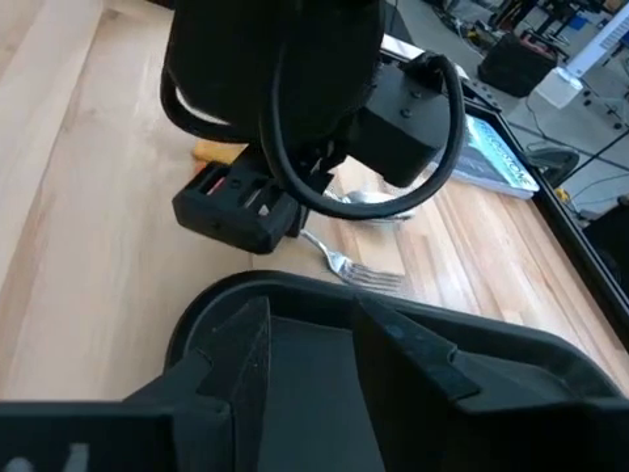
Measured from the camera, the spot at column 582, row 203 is 305.4 cm away.
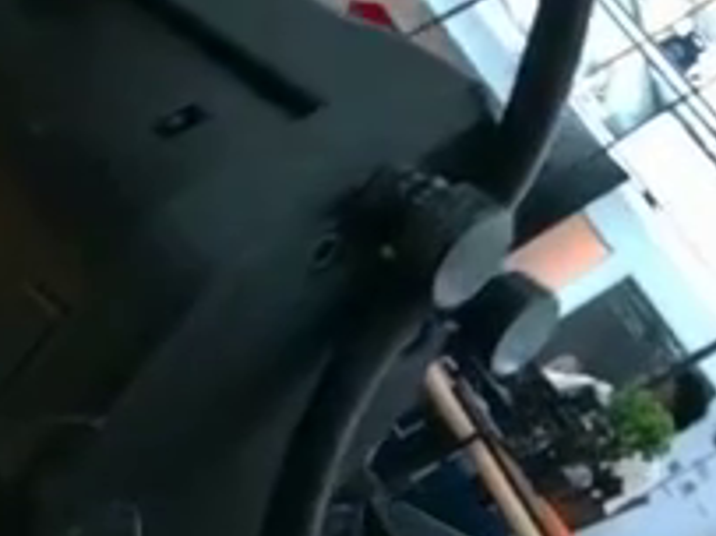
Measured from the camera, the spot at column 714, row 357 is 383.2 cm away.
